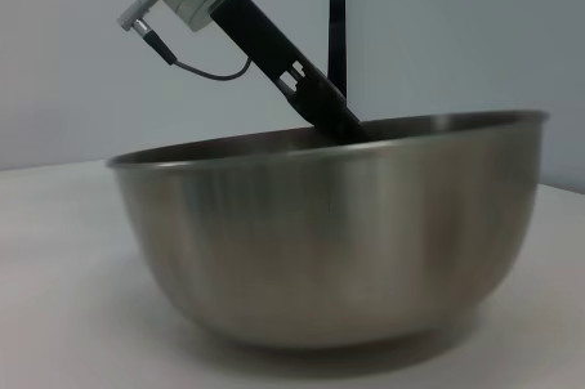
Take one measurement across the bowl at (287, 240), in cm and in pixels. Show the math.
Actual size ≈ 17.3 cm
Opposite edges: (144, 256), (530, 215)
Size in the image = √((530 − 144)² + (256 − 215)²) = 388 px
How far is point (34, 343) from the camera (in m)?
0.382
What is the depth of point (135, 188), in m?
0.337
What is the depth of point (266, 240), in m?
0.305
